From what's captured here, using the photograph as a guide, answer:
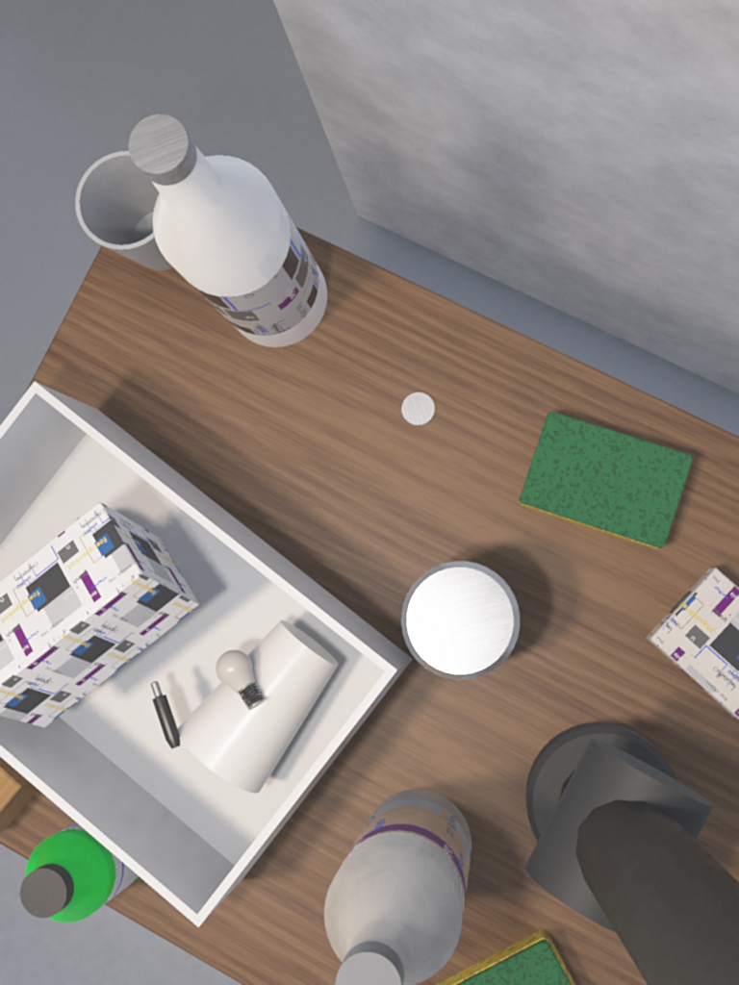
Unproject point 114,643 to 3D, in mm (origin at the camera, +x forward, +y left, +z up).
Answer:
(729, 159, -94)

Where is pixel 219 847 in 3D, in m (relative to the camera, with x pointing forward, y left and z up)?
(0.838, 0.107, -0.255)

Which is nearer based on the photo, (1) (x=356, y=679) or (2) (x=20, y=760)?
(2) (x=20, y=760)

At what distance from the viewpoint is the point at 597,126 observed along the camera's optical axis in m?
0.922

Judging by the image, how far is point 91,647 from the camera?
0.719 meters

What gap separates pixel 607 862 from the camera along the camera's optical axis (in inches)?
22.92

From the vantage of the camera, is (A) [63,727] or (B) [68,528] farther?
(A) [63,727]

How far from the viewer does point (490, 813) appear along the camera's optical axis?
2.695 ft

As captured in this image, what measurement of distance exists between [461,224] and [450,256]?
166mm

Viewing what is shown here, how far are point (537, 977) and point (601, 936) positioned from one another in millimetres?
58

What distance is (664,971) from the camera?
462 mm

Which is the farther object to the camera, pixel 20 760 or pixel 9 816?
pixel 9 816

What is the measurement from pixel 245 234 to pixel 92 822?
376mm

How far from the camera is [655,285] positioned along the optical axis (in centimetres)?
123.3

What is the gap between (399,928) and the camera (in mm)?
576

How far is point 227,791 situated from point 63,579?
8.98 inches

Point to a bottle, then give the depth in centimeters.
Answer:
(72,876), 73.6 centimeters

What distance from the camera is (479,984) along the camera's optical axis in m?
0.784
